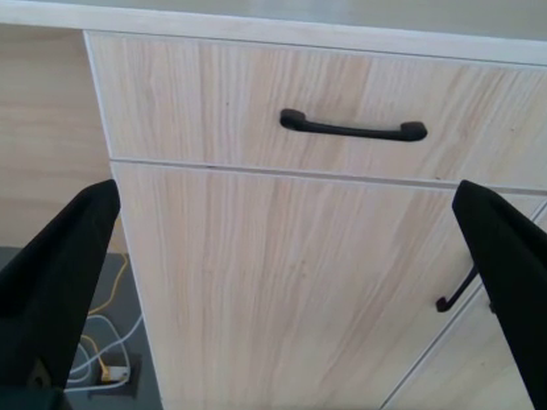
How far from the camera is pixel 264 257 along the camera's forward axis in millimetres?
519

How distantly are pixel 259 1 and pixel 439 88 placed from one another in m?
0.160

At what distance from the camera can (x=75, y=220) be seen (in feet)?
0.337

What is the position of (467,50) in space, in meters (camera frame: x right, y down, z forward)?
(0.147, -0.117, 0.342)

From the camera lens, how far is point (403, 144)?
40.2 centimetres

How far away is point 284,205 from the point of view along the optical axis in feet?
1.492

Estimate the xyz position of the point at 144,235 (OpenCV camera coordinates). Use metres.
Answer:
(-0.144, 0.035, 0.488)

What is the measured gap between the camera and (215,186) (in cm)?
43.5

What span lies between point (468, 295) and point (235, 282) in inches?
11.82

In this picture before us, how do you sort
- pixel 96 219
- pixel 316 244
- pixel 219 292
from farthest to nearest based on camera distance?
pixel 219 292
pixel 316 244
pixel 96 219

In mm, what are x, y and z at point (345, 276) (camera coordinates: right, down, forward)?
(88, 88, 546)

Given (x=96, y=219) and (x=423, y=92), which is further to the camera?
(x=423, y=92)

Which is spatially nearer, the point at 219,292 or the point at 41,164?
the point at 219,292

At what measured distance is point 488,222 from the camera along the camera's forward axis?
0.369 feet

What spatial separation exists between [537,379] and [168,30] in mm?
313

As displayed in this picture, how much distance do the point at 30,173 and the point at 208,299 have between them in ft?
2.428

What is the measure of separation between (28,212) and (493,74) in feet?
3.867

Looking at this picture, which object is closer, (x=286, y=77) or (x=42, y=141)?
(x=286, y=77)

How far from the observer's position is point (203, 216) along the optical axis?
468 mm

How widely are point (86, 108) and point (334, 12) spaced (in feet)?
2.464

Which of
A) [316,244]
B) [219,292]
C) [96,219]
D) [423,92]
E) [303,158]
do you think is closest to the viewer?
[96,219]

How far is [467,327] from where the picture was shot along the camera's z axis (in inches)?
24.96

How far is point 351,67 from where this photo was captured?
348 mm
